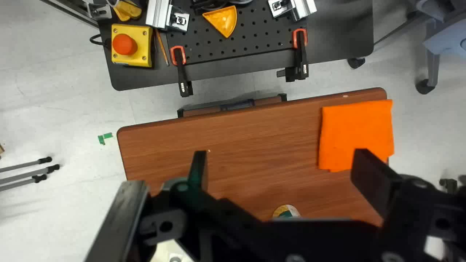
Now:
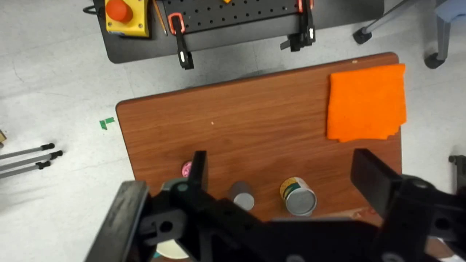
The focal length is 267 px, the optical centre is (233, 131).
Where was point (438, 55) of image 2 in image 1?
[428, 82]
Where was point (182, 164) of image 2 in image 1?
hidden
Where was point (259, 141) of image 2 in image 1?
[254, 168]
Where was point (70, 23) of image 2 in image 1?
[73, 41]
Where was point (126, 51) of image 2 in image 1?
[129, 79]
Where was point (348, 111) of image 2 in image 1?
[339, 143]
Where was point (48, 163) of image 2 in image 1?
[45, 177]
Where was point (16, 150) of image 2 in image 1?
[14, 164]
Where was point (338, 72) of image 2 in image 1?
[329, 106]
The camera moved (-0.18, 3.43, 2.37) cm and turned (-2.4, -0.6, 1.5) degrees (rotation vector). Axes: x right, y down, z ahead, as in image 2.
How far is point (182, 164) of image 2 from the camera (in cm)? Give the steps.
Match in image 1: hidden, so can't triangulate
Depth by eye ≈ 57.8 cm
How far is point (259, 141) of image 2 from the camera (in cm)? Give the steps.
Match in image 1: (254, 168)
Lens distortion: small
With the camera's turn undone = (254, 168) rotated by (2.4, 0.6, -1.5) degrees = (258, 156)
Parallax in y = 156 - 141 = 15 px
Pixels from centre = 156 - 131 = 25 px
Depth = (focal length * move down - pixels from centre * move ahead) / parallax = (267 * 3.43 - 25 * 2.37) / 15 = (915.81 - 59.25) / 15 = 856.56 / 15 = 57.1 cm
